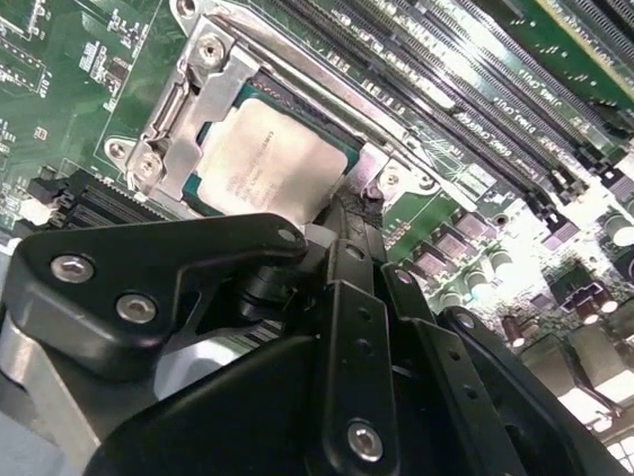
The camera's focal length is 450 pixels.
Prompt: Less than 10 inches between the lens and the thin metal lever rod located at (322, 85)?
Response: Yes

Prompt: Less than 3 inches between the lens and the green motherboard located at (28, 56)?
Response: No

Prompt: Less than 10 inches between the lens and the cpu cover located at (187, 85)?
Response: Yes

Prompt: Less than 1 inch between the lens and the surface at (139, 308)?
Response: No

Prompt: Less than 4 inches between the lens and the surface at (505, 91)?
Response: No

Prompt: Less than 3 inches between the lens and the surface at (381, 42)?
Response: No

